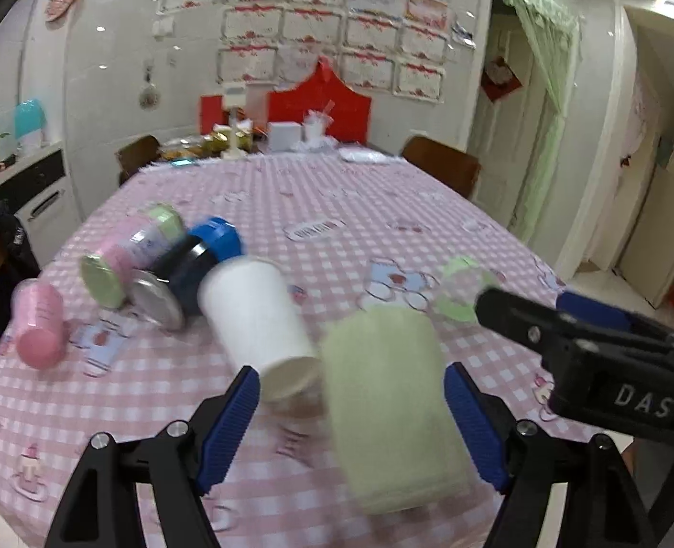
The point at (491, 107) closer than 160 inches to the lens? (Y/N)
Y
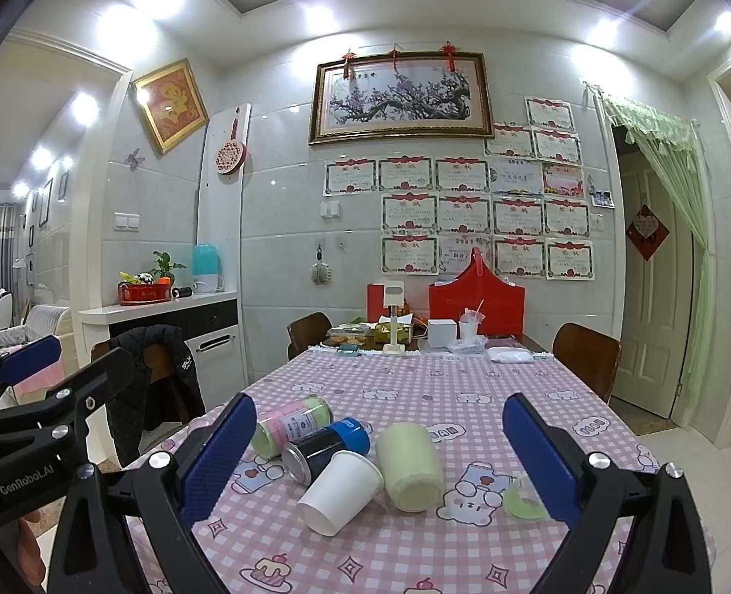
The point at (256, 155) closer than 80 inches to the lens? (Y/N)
Y
